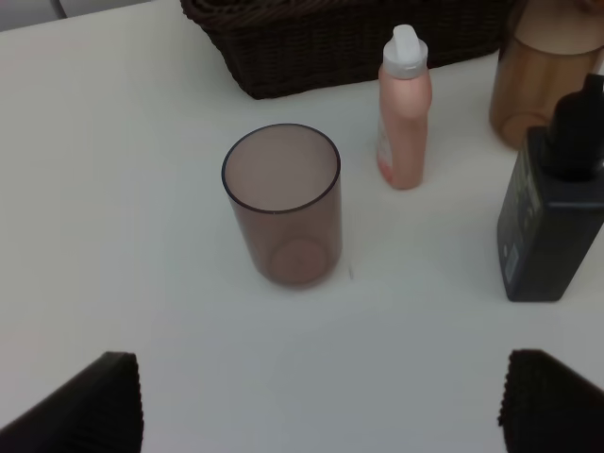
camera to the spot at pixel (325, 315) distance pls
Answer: ~15.6 inches
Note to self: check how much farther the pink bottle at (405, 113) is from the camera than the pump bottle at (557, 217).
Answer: ~3.1 inches
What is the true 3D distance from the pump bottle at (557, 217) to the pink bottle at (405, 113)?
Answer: ~4.9 inches
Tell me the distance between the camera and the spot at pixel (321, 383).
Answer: ~14.6 inches
